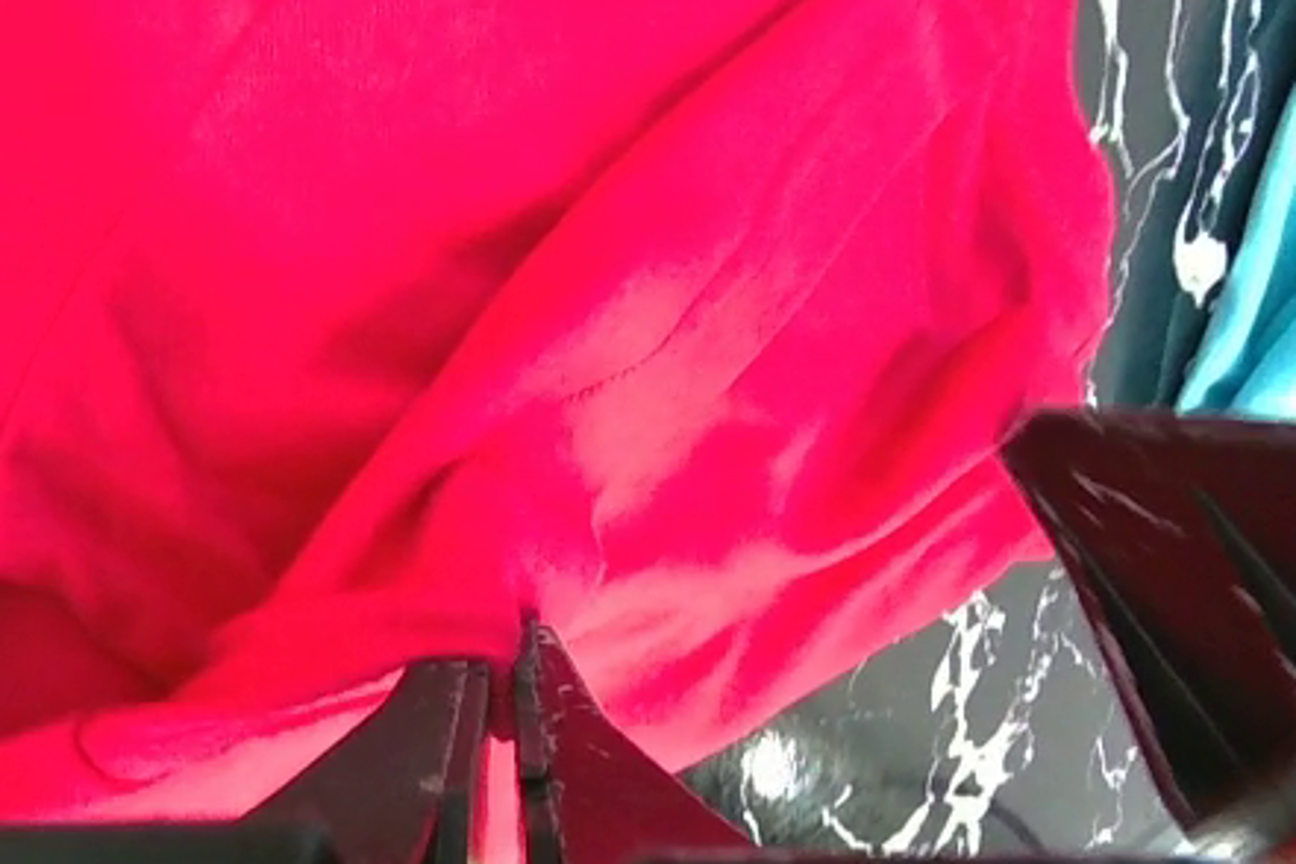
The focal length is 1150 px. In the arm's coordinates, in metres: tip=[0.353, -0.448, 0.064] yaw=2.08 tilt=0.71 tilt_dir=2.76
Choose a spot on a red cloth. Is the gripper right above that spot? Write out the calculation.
Red cloth: pixel (283, 233)
Going straight down, the gripper lands at: (504, 649)
Gap right in the picture ≈ -0.013 m
Gap up in the picture ≈ 0.050 m
Picture right, in the arm's axes = (cos(yaw), sin(yaw)) = (cos(2.08), sin(2.08)) = (-0.487, 0.873)
Picture up, in the arm's axes = (-sin(yaw), cos(yaw)) = (-0.873, -0.487)
Move = gap right × picture right + gap up × picture up = -0.013 × (-0.487, 0.873) + 0.050 × (-0.873, -0.487) = (-0.037, -0.036) m
Target = tip + move = (0.353, -0.448) + (-0.037, -0.036) = (0.316, -0.484) m
Length of the move = √((-0.037)² + (-0.036)²) = 0.052 m
Lined up (within 0.02 m)? 0.052 ≥ 0.02, so no
